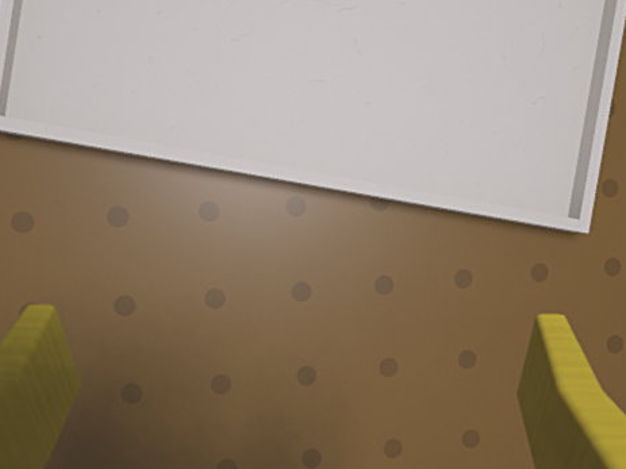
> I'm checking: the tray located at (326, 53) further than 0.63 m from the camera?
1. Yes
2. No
2.
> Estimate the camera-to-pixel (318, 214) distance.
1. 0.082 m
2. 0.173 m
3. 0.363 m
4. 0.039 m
3.
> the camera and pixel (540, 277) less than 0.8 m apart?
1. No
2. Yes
2.
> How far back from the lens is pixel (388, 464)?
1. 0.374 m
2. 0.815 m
1.
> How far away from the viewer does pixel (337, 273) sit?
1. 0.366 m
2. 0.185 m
1.
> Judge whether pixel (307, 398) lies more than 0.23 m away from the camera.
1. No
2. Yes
2.
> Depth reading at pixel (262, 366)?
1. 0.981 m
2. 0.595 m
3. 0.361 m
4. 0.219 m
3.
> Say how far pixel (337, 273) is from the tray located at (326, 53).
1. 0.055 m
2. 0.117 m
2.
